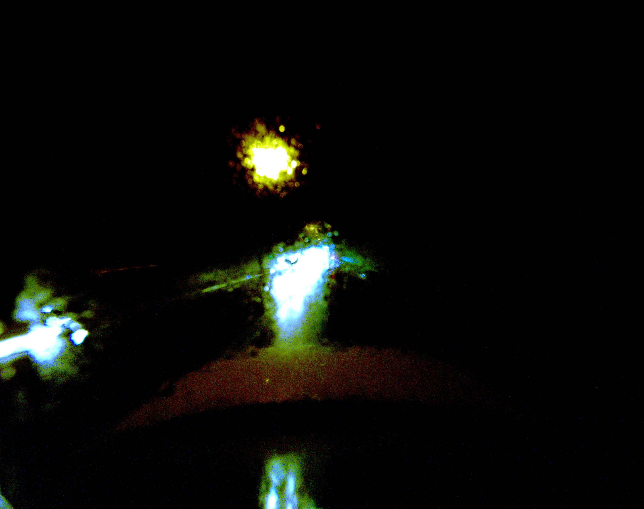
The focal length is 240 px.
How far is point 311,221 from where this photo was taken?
24.8m

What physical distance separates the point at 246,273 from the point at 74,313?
16.6m

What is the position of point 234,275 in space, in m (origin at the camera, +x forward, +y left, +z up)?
(16.83, 6.40, -1.53)

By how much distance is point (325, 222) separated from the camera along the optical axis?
90.1 ft

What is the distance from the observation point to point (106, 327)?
280 cm

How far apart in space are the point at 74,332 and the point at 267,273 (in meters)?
17.5

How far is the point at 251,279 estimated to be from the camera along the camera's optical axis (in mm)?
15424

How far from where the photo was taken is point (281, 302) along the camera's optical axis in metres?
7.65

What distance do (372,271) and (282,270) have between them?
801 centimetres

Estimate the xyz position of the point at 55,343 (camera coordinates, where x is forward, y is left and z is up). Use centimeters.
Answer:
(245, 275, -90)

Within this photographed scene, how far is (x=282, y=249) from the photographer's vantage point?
21.6 metres

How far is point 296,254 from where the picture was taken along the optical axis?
21654mm

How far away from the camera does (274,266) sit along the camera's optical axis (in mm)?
21321

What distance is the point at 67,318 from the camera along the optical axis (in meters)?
2.61

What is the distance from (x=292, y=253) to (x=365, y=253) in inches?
297

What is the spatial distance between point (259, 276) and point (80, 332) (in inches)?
595

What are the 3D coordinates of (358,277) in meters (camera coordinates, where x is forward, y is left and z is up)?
(15.90, -2.11, -1.59)
